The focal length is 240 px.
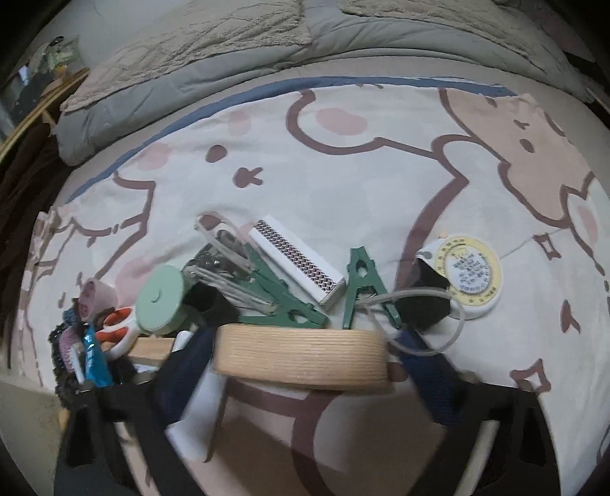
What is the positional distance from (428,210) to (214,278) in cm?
14.4

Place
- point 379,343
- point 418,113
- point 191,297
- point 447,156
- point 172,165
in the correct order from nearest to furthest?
point 379,343, point 191,297, point 447,156, point 418,113, point 172,165

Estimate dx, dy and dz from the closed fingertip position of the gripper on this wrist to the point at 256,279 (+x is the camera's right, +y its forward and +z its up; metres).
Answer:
(-0.030, 0.004, 0.027)

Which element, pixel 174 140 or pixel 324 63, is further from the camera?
pixel 324 63

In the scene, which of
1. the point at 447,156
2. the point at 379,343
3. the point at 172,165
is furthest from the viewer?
the point at 172,165

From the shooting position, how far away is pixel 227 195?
181 mm

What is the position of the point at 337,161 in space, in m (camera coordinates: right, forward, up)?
(0.024, 0.177, 0.082)

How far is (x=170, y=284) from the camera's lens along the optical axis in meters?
0.137

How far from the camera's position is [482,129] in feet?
0.582

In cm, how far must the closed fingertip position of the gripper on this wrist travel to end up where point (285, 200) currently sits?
9.3

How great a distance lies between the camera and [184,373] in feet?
0.239

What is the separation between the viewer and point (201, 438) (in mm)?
101

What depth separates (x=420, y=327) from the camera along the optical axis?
0.109 metres

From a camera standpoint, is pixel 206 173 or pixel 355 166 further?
pixel 206 173

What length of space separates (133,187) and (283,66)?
0.400 metres

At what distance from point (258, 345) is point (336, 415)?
57mm

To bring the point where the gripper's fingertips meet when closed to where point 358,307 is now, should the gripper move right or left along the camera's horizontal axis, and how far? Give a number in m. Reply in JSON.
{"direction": "right", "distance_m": 0.027}

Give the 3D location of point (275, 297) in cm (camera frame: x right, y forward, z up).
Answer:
(-1.7, 12.6, -1.9)

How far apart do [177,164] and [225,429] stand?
0.814 ft

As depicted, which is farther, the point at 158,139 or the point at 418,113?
the point at 158,139

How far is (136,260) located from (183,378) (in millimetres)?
162

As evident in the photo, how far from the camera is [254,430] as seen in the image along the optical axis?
0.345 ft

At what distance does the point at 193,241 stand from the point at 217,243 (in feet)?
0.142

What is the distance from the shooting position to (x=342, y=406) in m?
0.105

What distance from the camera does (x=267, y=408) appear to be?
111mm

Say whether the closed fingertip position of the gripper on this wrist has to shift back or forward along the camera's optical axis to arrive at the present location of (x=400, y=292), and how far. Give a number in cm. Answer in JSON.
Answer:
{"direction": "back", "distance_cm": 2.2}

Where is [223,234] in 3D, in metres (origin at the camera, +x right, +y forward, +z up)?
(-0.054, 0.145, 0.019)
